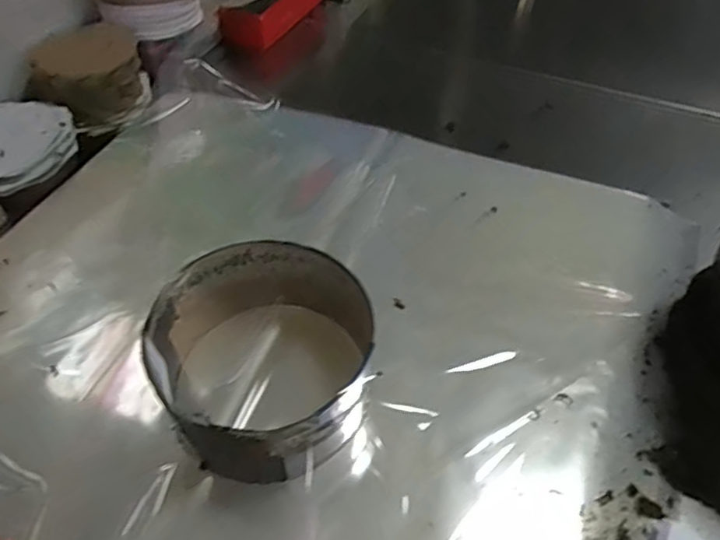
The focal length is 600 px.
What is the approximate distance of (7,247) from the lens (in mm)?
670

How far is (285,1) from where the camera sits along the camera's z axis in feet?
3.33

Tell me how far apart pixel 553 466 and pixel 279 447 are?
24.0 cm

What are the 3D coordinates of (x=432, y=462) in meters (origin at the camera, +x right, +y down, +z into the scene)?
(0.063, 0.167, 0.524)

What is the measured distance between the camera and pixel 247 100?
2.756 feet

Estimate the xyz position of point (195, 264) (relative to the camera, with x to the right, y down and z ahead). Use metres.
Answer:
(-0.149, -0.005, 0.549)

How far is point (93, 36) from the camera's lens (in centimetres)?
78.1

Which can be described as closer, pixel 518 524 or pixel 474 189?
pixel 518 524

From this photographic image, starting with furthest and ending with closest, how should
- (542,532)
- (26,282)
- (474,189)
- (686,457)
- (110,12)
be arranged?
1. (110,12)
2. (474,189)
3. (26,282)
4. (686,457)
5. (542,532)

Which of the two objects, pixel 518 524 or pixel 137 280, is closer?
pixel 518 524

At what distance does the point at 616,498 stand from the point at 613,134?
125.8cm

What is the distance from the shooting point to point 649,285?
67.2 cm

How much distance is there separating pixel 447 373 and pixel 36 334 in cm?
42.5

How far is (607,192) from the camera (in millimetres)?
748

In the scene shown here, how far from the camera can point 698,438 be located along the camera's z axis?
537mm

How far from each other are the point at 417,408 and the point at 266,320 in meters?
0.17

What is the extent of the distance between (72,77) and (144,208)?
211mm

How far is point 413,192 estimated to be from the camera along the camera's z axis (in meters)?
0.76

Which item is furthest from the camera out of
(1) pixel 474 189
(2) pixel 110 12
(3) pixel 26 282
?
(2) pixel 110 12

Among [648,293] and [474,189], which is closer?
[648,293]

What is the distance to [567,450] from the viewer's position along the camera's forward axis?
0.53 meters

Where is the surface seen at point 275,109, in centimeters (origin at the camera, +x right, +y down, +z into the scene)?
(-11.9, -22.6, 84.8)

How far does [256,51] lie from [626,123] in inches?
38.95
